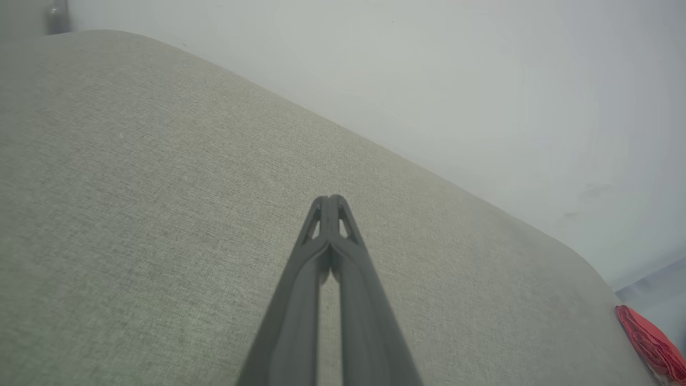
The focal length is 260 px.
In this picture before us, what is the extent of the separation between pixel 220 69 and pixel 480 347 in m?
0.514

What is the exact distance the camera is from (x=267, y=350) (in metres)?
0.053

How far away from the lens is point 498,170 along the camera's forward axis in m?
0.699

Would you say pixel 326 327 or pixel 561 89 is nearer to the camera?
pixel 326 327

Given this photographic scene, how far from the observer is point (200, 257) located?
183mm

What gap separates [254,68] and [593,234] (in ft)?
3.583

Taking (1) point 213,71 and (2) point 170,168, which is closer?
(2) point 170,168

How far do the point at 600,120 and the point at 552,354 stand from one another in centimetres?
60.5

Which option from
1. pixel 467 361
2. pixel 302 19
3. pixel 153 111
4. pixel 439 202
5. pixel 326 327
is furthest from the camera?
pixel 302 19

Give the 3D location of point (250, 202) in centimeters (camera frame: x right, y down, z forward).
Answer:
(-8.2, 1.7, 23.5)

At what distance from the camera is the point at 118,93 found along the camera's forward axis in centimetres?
26.5

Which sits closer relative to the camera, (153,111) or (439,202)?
(153,111)

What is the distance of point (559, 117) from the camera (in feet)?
1.984

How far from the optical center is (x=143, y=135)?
238mm

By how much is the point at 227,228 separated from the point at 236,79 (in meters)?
0.321

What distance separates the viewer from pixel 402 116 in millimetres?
640

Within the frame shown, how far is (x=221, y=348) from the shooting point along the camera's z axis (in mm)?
155

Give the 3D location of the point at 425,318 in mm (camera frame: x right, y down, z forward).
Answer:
(75, 120, 232)

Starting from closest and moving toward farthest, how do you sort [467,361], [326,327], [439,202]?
[326,327] < [467,361] < [439,202]

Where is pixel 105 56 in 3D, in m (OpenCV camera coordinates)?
(-0.290, -0.157, 0.309)

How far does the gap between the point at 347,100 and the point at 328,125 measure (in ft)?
0.698

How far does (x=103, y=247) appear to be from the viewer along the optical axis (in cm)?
16.0

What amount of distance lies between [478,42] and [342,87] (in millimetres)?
299
